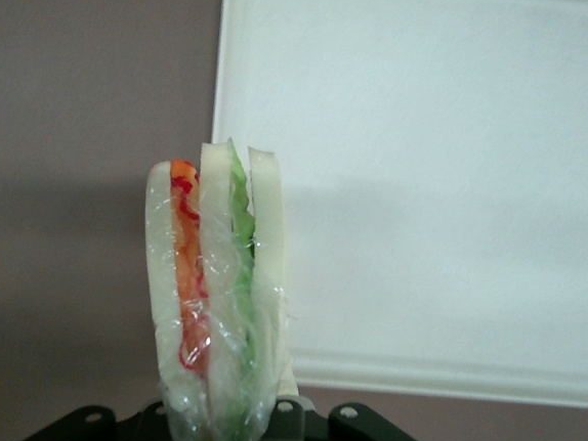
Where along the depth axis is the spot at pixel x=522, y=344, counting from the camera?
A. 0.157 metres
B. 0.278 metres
B.

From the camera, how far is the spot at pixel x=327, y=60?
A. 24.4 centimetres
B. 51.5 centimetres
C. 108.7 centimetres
A.

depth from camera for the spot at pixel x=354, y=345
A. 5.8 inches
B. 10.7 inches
B.

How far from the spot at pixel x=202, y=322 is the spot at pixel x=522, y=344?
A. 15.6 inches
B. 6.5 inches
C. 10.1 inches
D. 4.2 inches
C.

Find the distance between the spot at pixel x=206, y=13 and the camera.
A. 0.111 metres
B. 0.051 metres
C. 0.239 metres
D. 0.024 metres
C.

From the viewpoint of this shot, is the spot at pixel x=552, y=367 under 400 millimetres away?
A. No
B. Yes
B.

